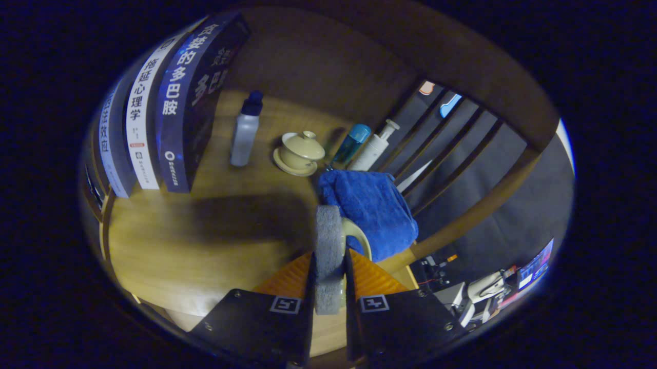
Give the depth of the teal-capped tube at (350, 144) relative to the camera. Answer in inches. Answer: about 12.2 in
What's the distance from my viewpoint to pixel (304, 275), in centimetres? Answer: about 9.9 cm
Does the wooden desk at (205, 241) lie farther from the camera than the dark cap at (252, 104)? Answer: no
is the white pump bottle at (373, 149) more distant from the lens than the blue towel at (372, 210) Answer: yes
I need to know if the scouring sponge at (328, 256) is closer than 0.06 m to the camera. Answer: no
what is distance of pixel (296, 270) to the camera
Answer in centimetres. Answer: about 10.6 cm
